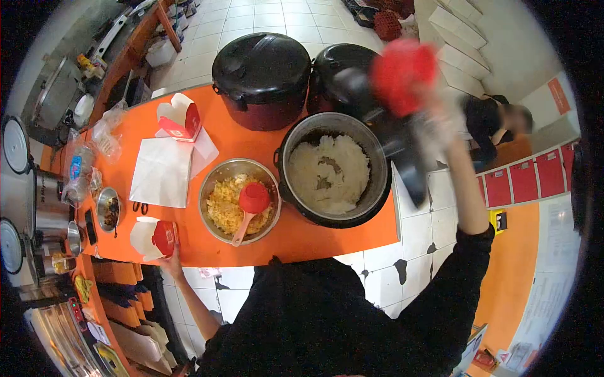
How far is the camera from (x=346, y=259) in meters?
1.399

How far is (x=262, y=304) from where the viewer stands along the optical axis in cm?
29.5

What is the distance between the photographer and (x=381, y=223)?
0.581 m

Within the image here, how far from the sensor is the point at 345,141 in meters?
0.510

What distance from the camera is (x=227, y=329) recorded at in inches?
10.04

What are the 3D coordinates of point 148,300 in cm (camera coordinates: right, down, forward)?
(-108.8, 86.3, 97.5)

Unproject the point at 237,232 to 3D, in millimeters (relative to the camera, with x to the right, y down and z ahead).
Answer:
(-145, 123, 502)

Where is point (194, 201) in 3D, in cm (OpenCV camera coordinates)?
(-30.5, 4.4, 56.0)

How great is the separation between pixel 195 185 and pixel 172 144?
0.604ft

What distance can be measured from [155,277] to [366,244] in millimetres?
1567

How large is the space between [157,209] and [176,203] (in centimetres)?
8.0

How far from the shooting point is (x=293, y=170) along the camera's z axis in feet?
1.575

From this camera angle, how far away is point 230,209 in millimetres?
532

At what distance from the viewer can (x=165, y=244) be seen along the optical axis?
43.6cm

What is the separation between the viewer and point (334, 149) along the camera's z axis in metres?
0.514
